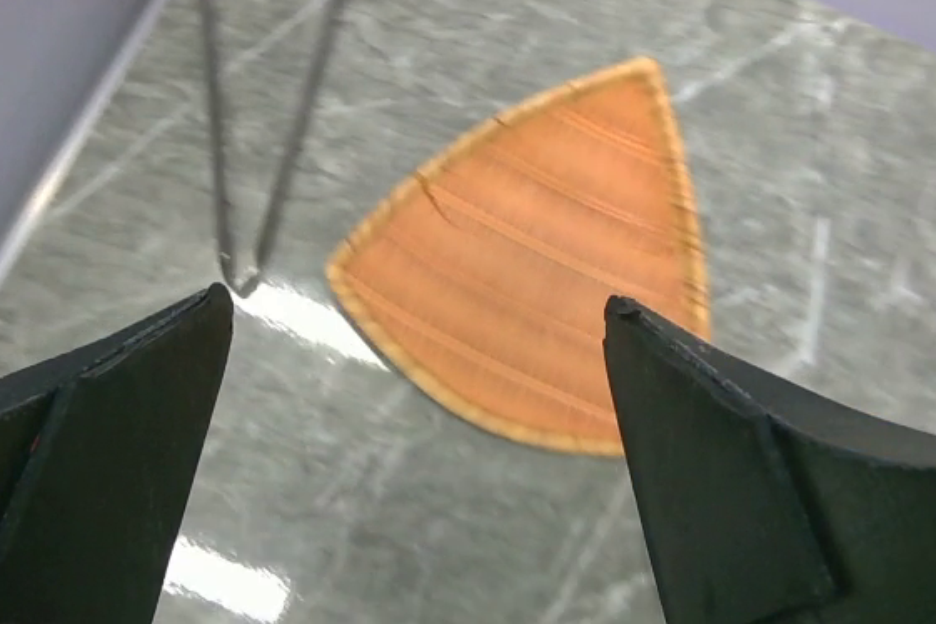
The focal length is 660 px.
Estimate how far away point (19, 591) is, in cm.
7.8
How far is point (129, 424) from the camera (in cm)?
10.2
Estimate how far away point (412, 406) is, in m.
0.378
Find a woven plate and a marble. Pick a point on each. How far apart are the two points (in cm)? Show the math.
Woven plate: pixel (479, 276), depth: about 38.9 cm
Marble: pixel (349, 504), depth: about 36.1 cm
Difference in the image plane: about 14.5 cm
Depth difference = 38.9 - 36.1 = 2.8 cm
Straight-line distance = sqrt(difference in the image plane^2 + depth difference^2) = sqrt(14.5^2 + 2.8^2) = 14.8 cm
